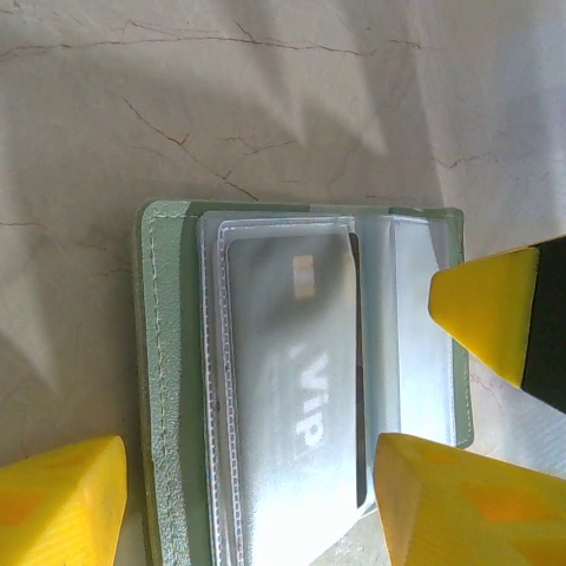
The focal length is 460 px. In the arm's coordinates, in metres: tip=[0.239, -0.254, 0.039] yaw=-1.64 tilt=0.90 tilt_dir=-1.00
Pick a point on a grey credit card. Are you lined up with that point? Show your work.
Grey credit card: at (293, 283)
Spot straight below the gripper: (207, 446)
Gap right in the picture ≈ 0.026 m
Gap up in the picture ≈ 0.037 m
Picture right, in the arm's axes = (cos(yaw), sin(yaw)) = (cos(-1.64), sin(-1.64)) = (-0.069, -0.998)
Picture up, in the arm's axes = (-sin(yaw), cos(yaw)) = (0.998, -0.069)
Move = gap right × picture right + gap up × picture up = 0.026 × (-0.069, -0.998) + 0.037 × (0.998, -0.069) = (0.035, -0.029) m
New position = tip + move = (0.239, -0.254) + (0.035, -0.029) = (0.274, -0.283) m
Length of the move = √(0.035² + (-0.029)²) = 0.045 m
Lined up (within 0.02 m)? 0.045 ≥ 0.02, so no
